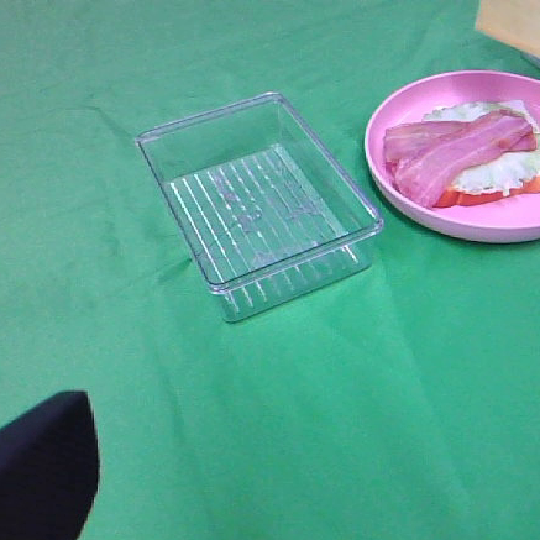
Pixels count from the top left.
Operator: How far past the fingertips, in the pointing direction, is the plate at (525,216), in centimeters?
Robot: 37.4
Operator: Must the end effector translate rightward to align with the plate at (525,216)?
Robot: yes
